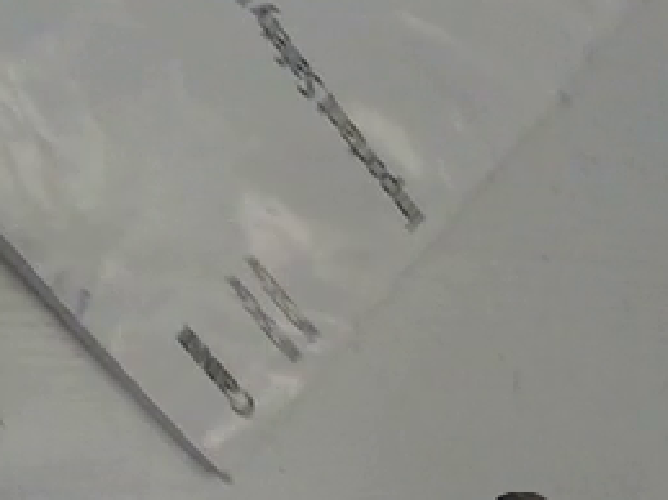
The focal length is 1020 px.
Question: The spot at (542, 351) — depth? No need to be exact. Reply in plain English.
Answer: Relative to the camera, the spot at (542, 351) sits at a depth of 13in.

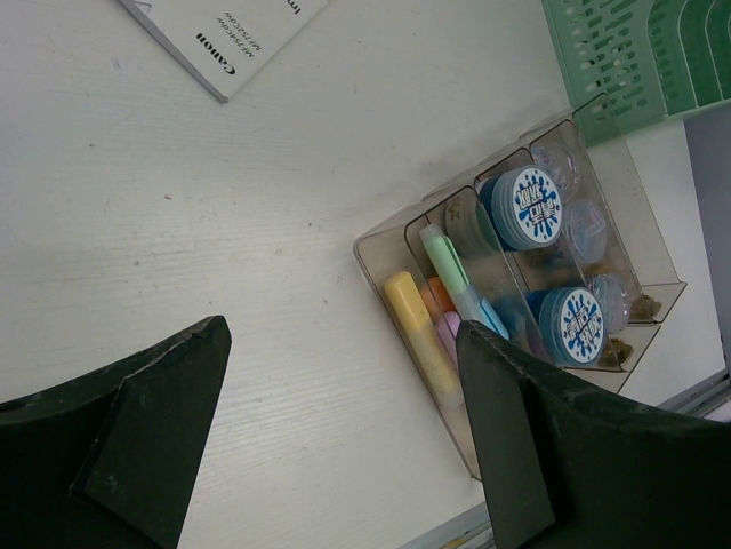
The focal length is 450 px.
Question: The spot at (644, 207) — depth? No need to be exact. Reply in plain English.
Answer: Relative to the camera, the spot at (644, 207) sits at a depth of 18in.

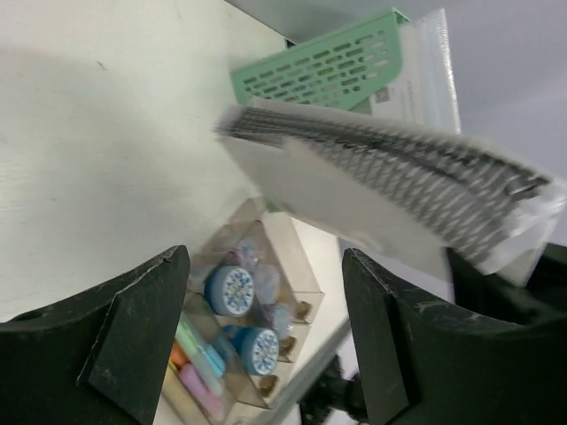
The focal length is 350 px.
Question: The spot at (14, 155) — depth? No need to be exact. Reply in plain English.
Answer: Relative to the camera, the spot at (14, 155) sits at a depth of 12in.

